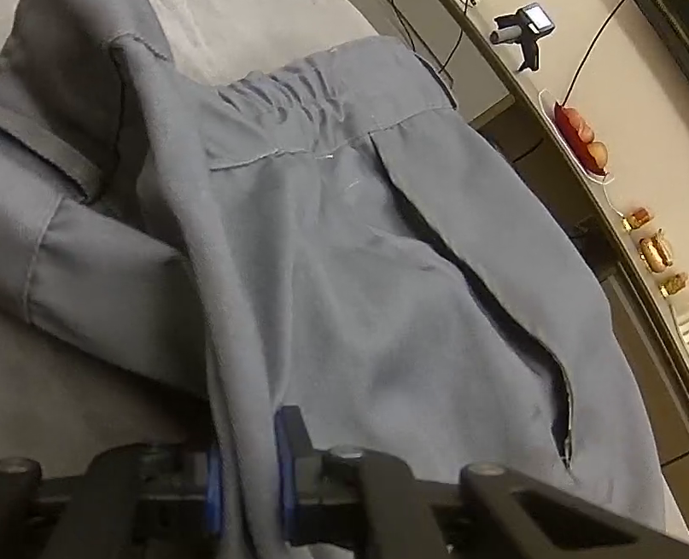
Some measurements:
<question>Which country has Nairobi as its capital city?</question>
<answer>Kenya</answer>
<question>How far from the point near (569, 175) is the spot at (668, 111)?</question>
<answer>1.3 ft.</answer>
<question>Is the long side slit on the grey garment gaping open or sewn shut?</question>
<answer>Gaping open</answer>
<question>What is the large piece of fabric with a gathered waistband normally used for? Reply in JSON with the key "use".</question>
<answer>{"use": "being worn as clothing"}</answer>
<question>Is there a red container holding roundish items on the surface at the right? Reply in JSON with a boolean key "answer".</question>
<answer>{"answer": true}</answer>
